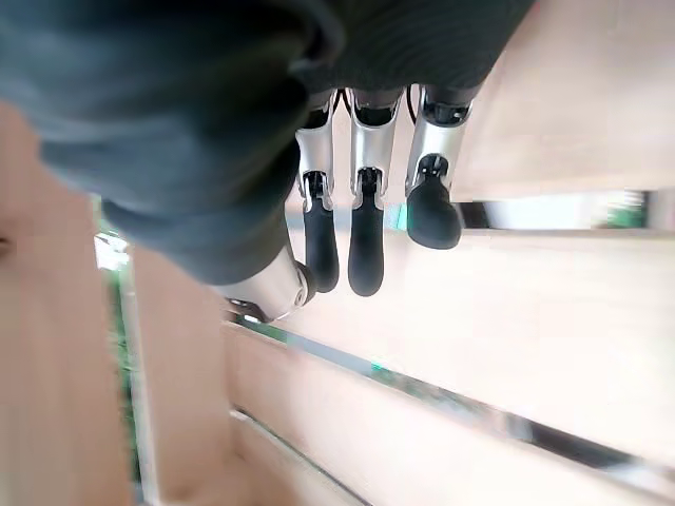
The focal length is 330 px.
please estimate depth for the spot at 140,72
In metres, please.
In camera coordinates, the spot at 140,72 has a depth of 0.041 metres.
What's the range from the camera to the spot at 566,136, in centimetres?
The camera sees the spot at 566,136 at a depth of 12.8 centimetres.
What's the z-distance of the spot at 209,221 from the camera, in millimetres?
Looking through the camera, the spot at 209,221 is about 62 millimetres away.
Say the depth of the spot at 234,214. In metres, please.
The z-distance from the camera to the spot at 234,214 is 0.062 metres.
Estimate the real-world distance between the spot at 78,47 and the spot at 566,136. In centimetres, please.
distance from the spot at 78,47 to the spot at 566,136 is roughly 15.3 centimetres
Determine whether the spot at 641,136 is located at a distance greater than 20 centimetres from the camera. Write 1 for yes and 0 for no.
0
